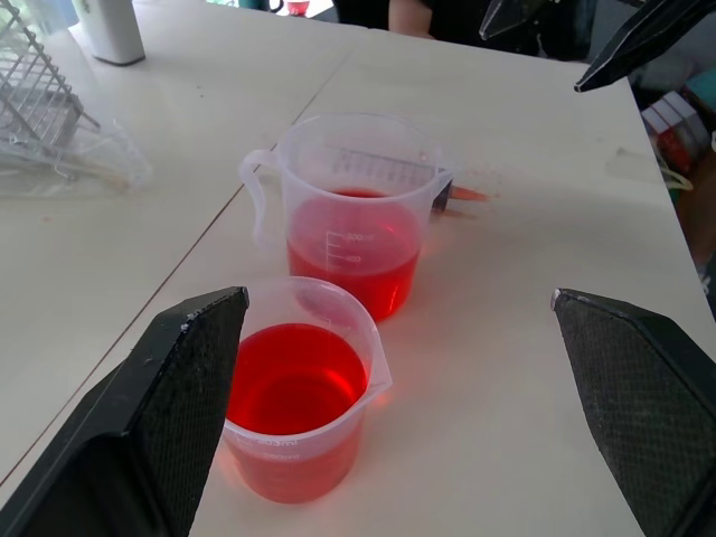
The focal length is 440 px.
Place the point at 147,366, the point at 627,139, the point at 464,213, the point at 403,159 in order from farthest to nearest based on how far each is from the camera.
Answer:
the point at 627,139 > the point at 464,213 > the point at 403,159 > the point at 147,366

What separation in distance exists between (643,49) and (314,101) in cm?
36.4

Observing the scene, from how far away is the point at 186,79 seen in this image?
51.3 centimetres

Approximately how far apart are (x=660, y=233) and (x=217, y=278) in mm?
375

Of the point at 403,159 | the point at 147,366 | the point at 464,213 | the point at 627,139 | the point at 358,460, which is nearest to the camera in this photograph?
the point at 147,366

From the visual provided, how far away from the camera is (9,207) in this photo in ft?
1.128

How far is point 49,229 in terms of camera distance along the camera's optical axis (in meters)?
0.331

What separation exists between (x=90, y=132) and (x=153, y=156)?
2.13 inches

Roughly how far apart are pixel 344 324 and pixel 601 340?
5.47 inches

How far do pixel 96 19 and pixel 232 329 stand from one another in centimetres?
56.5

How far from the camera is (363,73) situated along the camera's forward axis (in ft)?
1.860

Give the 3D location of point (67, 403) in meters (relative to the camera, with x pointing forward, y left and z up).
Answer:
(0.242, 0.162, -0.074)

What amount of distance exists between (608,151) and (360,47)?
0.363 metres

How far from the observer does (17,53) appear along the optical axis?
0.306 metres

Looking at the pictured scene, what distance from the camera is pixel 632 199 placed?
0.416 metres

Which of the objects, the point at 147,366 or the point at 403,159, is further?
the point at 403,159

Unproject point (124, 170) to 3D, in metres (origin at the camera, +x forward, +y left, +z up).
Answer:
(0.383, 0.205, 0.088)

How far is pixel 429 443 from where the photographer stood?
0.240 m

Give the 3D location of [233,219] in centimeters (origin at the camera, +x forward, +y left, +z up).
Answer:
(35.4, 10.1, 4.1)

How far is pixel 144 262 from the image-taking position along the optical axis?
1.041 ft

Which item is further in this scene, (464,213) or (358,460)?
(464,213)

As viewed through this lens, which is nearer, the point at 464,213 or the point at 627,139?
the point at 464,213

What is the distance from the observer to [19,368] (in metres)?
0.254
